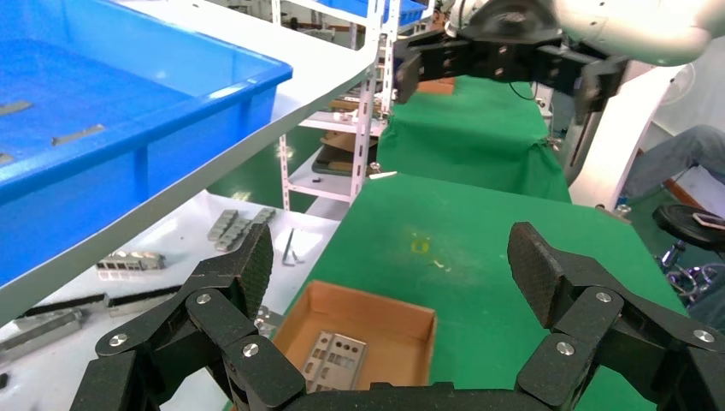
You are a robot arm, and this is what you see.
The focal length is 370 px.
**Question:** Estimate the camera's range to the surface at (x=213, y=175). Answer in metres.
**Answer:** 0.316 metres

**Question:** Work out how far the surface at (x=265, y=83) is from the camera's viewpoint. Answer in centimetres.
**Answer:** 34.7 centimetres

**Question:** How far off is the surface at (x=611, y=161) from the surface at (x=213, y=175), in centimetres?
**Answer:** 190.6 centimetres

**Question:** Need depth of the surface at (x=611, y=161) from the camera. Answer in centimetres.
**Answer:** 171.4 centimetres

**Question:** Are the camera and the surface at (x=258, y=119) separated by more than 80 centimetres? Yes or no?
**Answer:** No

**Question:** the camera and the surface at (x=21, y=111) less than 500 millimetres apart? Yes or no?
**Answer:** Yes

